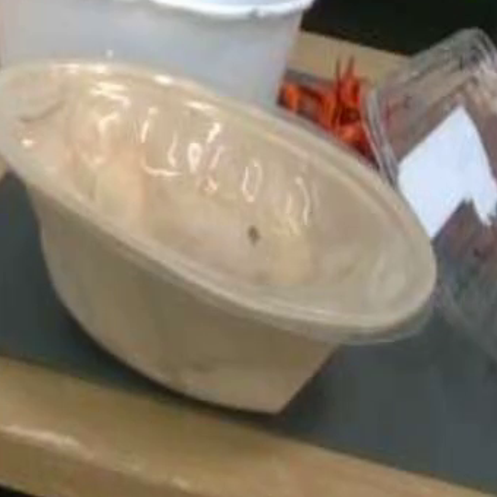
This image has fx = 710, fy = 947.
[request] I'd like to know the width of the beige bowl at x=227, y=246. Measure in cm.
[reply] I'd put it at 14.5 cm.
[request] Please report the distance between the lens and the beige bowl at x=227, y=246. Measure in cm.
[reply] It's about 33.0 cm away.
